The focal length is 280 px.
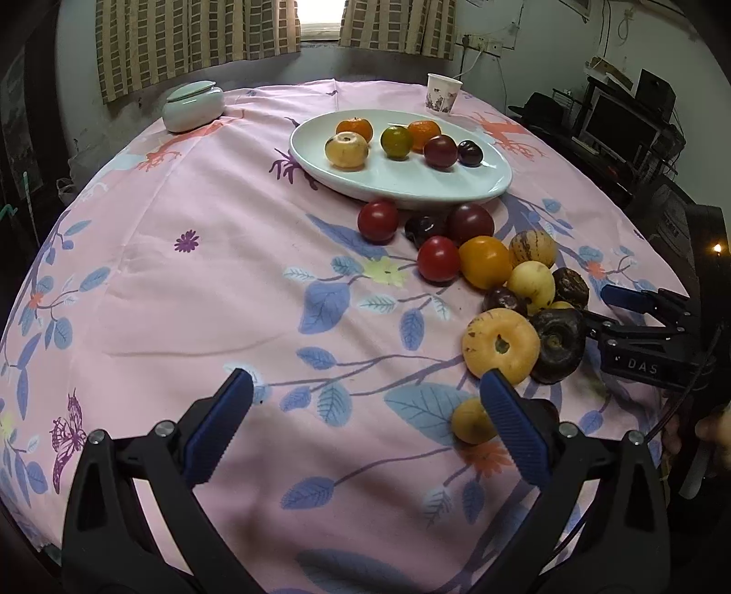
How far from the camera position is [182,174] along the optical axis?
280mm

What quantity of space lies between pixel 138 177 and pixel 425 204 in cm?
39.3

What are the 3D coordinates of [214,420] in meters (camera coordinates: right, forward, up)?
(-0.049, 0.075, -0.042)

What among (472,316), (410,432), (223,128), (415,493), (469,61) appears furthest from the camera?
(469,61)

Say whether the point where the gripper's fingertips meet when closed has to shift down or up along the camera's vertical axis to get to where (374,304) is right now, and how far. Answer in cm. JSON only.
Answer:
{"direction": "up", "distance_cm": 2.6}

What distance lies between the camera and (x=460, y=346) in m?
0.162

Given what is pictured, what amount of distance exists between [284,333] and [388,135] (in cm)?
24.7

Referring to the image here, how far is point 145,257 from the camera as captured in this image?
0.629ft

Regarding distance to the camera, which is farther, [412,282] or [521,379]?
[412,282]

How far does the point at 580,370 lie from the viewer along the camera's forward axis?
0.153m

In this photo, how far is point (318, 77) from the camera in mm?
920

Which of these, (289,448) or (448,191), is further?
(448,191)

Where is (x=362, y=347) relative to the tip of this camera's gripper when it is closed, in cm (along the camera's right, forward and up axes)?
(-0.2, 2.8, 0.2)

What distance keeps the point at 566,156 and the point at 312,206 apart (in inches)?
46.10

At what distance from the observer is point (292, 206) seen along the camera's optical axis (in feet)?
0.772

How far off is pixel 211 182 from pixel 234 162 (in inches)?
1.96

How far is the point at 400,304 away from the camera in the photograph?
0.178 metres

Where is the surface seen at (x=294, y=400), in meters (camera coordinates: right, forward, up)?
(-0.037, 0.136, -0.058)

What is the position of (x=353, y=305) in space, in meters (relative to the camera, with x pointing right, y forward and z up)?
(-0.007, 0.176, -0.010)

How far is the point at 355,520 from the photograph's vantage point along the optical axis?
0.091 meters

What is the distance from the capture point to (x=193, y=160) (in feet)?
1.009

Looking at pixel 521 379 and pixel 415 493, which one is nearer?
pixel 415 493

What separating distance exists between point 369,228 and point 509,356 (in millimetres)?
133

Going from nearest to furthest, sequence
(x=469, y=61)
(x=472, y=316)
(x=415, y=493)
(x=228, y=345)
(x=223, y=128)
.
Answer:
(x=415, y=493), (x=228, y=345), (x=472, y=316), (x=223, y=128), (x=469, y=61)

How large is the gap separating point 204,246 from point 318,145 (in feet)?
0.605

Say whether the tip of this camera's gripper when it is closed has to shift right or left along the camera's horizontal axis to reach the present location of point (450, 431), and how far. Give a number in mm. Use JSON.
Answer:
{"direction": "right", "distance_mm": 45}

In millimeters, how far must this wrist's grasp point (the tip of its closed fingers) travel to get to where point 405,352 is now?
36
